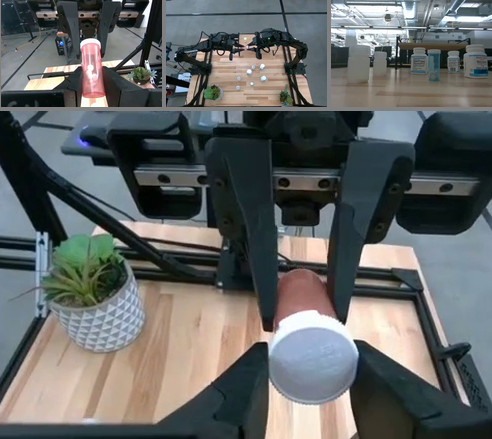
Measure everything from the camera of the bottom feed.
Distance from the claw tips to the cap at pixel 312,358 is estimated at 0.6in.
